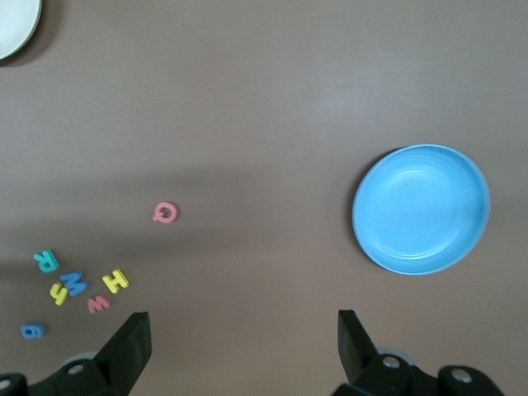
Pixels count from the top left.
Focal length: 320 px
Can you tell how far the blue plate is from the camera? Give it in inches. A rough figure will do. ~19 inches
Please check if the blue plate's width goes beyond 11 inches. No
